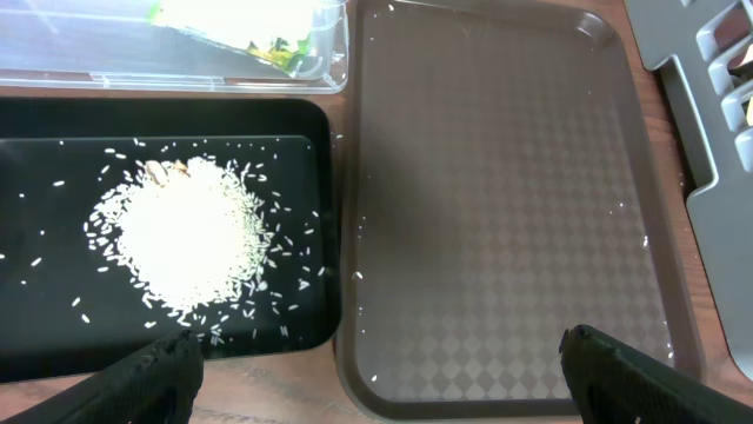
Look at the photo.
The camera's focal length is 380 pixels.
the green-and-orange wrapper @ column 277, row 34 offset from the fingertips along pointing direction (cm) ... 28.3
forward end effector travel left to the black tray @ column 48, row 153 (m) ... 0.209
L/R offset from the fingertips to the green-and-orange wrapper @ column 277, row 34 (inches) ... left by 3.4
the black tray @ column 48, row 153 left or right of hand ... left
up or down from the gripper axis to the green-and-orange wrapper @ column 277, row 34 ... up
